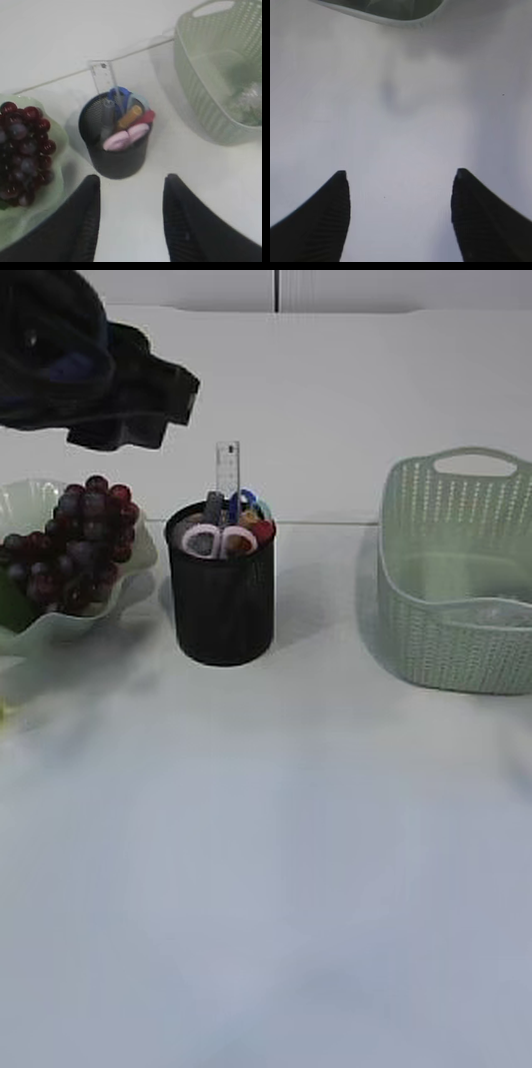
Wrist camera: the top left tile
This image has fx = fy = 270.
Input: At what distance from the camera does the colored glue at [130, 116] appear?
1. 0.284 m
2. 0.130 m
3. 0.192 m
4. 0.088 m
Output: 1
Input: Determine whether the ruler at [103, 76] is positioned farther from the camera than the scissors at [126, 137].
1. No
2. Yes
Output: 2
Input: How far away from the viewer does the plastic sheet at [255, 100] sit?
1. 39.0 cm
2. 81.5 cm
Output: 1
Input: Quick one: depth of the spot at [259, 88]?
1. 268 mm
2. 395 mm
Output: 2
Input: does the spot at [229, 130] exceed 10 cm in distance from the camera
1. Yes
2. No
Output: 1
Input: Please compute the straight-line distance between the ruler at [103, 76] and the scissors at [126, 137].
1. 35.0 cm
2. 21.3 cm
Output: 2
